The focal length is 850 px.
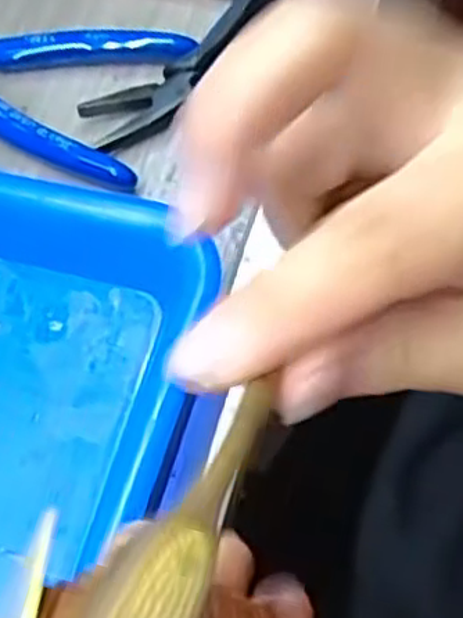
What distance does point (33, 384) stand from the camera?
27.4 centimetres

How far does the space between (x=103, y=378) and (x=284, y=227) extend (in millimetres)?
114

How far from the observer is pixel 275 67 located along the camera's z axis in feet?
0.445

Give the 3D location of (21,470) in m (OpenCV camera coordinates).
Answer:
(-0.066, 0.050, 0.261)

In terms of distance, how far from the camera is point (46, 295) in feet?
0.940

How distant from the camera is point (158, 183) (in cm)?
30.6

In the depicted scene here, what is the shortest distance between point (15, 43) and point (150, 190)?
0.085 m

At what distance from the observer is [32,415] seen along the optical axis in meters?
0.270

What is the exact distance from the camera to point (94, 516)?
255 mm

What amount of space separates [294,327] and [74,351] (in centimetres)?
14.7

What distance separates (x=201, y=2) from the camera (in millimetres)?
340

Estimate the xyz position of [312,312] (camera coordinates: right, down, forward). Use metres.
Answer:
(0.014, 0.001, 0.145)

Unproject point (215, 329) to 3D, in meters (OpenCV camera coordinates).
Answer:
(-0.003, 0.003, 0.147)

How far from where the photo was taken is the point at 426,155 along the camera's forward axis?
0.149 m

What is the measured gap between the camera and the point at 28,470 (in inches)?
10.28
